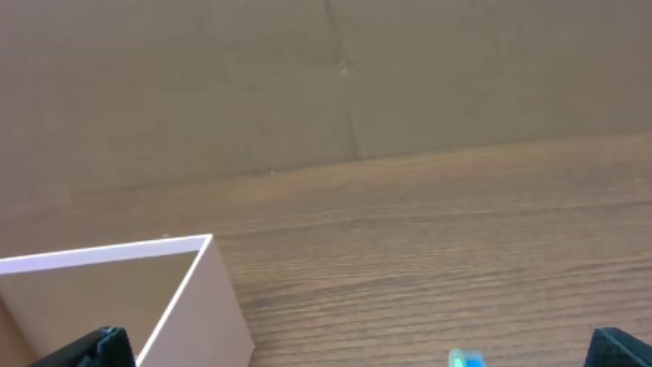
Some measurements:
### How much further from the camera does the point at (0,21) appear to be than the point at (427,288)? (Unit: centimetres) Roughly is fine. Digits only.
25

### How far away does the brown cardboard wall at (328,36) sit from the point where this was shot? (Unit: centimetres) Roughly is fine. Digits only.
57

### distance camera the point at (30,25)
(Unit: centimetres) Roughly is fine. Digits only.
63

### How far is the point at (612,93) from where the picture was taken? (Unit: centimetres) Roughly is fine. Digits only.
55

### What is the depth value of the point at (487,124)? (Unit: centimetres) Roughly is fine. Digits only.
59

